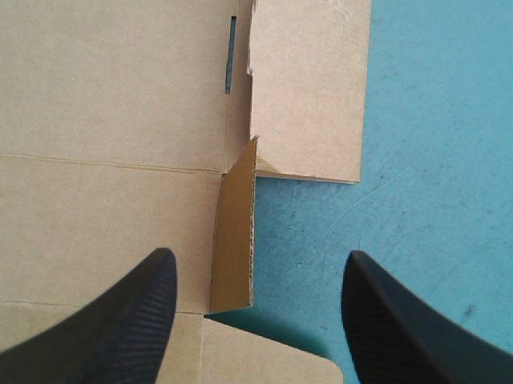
side offset from the fingertips to the box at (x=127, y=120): Left 9.6 centimetres.
the box up/down from approach axis (gripper frame): Up 0.7 centimetres.
the box approach depth from the fingertips: 18.3 centimetres.
